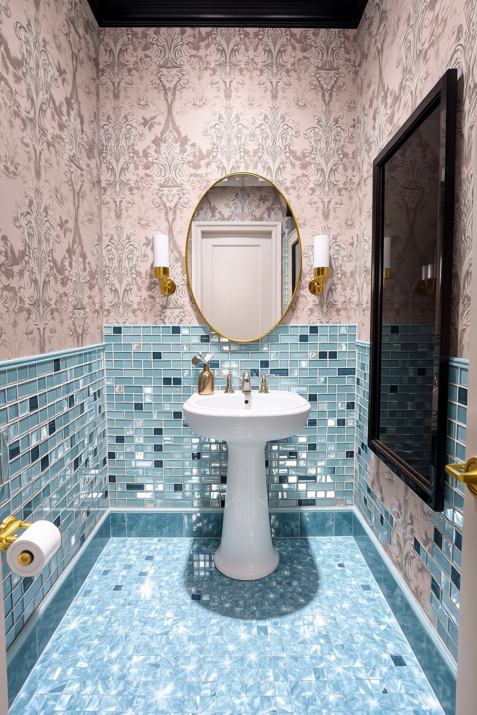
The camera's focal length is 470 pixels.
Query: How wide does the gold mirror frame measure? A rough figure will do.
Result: 0.5 m.
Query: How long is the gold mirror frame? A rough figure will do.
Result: 0.8 m.
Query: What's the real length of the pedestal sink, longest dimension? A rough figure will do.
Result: 0.8 m.
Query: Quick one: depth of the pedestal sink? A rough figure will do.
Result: 2.0 m.
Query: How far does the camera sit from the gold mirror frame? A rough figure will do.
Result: 2.2 m.
